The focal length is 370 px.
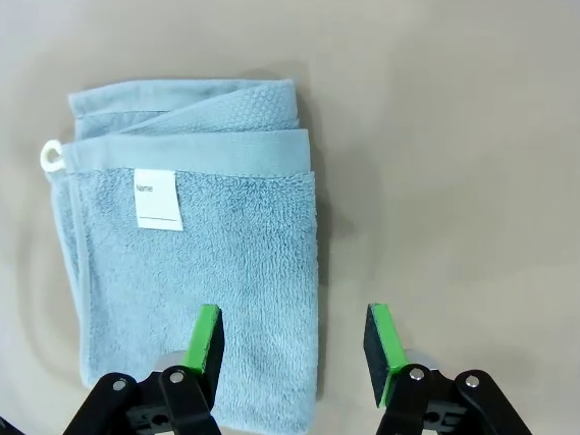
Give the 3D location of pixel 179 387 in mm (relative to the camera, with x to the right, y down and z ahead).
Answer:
(-31, 48, 94)

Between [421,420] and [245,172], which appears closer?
[421,420]

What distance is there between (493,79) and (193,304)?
0.191 meters

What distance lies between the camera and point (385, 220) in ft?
0.558

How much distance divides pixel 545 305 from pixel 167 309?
8.28 inches

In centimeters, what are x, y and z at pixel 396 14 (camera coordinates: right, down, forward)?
(4.8, -9.2, 14.5)

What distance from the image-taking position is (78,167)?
19.9cm

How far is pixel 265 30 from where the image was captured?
0.164 m

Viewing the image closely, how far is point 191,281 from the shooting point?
193mm

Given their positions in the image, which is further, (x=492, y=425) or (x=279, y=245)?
(x=279, y=245)

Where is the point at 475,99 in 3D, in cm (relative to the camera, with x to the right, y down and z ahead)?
(8.3, -5.3, 14.5)

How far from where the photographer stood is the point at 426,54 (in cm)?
14.6

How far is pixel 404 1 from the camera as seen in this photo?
0.143 m

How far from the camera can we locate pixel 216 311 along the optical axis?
5.32 inches

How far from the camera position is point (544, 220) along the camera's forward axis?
146 mm

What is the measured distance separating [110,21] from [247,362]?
8.65 inches

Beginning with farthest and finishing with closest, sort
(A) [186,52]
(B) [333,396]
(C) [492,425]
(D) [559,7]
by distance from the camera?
(B) [333,396], (A) [186,52], (D) [559,7], (C) [492,425]

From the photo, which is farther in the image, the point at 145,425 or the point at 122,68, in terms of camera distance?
the point at 122,68

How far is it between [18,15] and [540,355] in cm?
43.8

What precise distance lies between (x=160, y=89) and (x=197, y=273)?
10.3 centimetres

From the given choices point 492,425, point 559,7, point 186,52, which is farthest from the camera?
point 186,52

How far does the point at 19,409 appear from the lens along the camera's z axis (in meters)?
0.378

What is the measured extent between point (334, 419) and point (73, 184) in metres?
0.221
